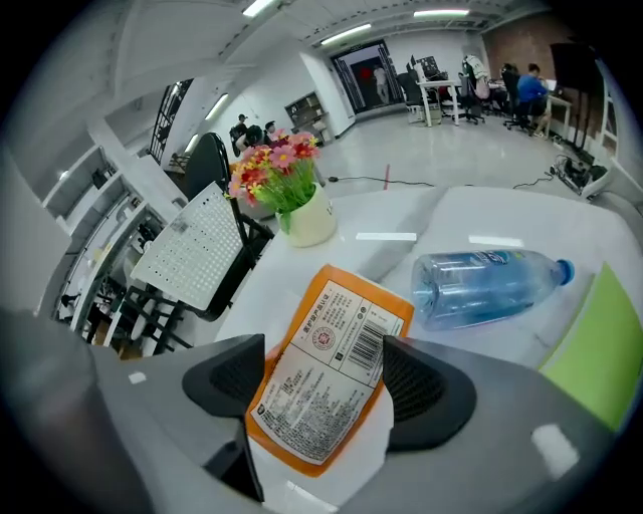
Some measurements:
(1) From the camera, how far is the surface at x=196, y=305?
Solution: Roughly 33.1 cm.
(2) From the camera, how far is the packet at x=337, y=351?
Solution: Roughly 9.5 cm.
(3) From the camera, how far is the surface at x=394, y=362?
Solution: Roughly 7.2 cm.
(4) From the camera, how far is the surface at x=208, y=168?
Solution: Roughly 40.0 cm.
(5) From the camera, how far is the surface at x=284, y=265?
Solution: Roughly 28.9 cm.
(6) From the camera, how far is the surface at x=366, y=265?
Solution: Roughly 21.5 cm.
